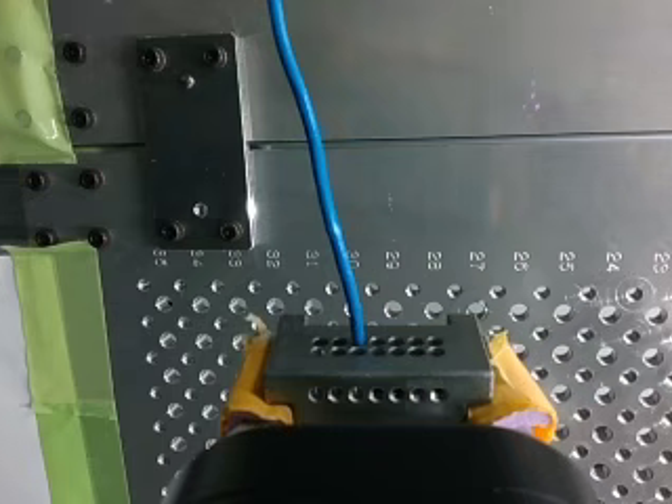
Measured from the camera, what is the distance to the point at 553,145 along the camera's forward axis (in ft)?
0.903

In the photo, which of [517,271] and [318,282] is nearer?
[517,271]

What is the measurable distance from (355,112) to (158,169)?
0.331 ft

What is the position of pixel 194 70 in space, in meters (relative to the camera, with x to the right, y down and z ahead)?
(-0.065, -0.084, 0.299)

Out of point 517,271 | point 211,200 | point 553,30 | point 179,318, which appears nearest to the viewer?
point 553,30

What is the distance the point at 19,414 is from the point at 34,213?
0.119m

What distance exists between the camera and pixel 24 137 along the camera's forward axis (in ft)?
1.070

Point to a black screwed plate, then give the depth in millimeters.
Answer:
(192, 135), 306 millimeters

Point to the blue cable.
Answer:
(324, 190)

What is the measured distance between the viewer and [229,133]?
301mm

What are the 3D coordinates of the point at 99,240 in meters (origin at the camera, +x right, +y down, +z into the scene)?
(-0.121, -0.006, 0.333)

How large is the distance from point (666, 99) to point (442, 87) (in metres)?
0.094

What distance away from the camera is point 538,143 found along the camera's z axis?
0.277m

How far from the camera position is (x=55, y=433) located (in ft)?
1.196

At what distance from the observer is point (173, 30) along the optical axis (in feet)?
0.987

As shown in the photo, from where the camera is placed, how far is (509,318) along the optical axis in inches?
11.65

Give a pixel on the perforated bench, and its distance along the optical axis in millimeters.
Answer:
[654,347], 284 millimeters

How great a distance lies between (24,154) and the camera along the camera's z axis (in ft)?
1.082

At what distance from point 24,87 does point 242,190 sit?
0.389 feet

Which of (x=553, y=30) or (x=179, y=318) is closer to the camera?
(x=553, y=30)
